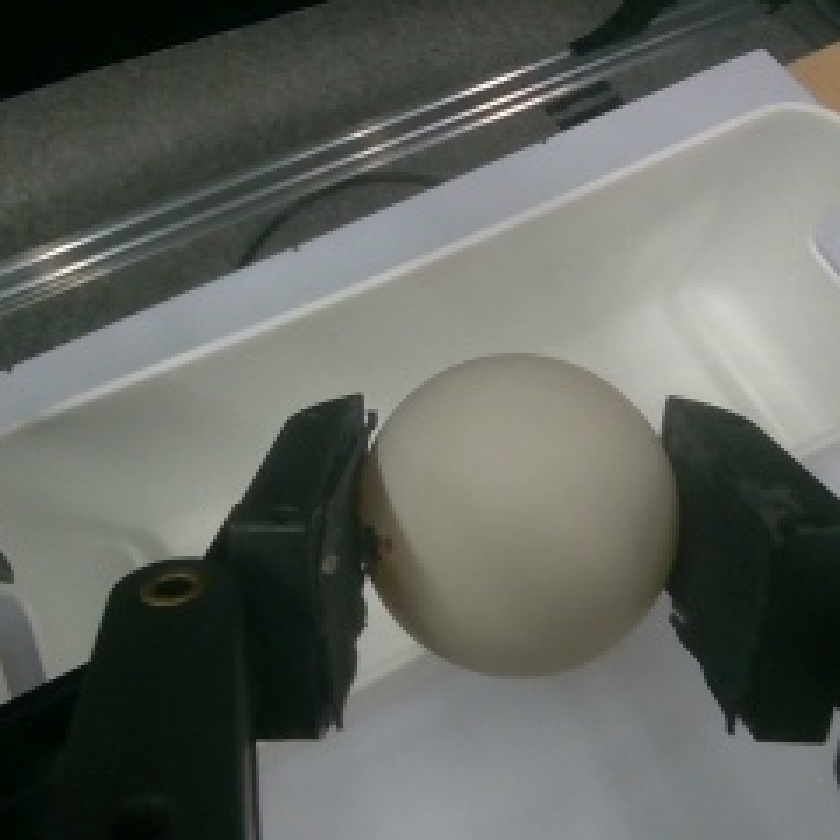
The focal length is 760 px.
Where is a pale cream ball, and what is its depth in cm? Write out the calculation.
Position in the image: (516, 481)
Endpoints: (362, 516), (677, 516)
Span in pixels = 677 - 362 = 315 px
Actual span: about 3.7 cm
Distance from the camera = focal length * actual span / span in pixels = 760 * 3.7 / 315 = 8.9 cm
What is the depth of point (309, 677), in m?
0.076
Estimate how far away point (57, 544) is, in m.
0.231
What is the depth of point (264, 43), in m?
1.277
